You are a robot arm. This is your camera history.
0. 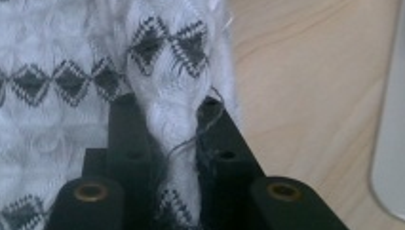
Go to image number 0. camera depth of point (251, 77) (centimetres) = 14
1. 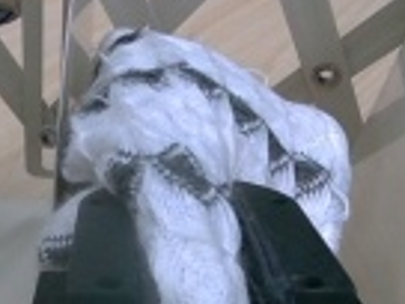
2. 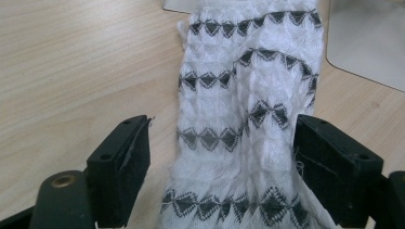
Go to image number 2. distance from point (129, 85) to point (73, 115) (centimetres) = 4
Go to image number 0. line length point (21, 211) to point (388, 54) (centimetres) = 14
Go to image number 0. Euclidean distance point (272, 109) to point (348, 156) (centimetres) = 3
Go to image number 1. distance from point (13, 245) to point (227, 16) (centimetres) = 22
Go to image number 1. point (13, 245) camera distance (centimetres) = 26
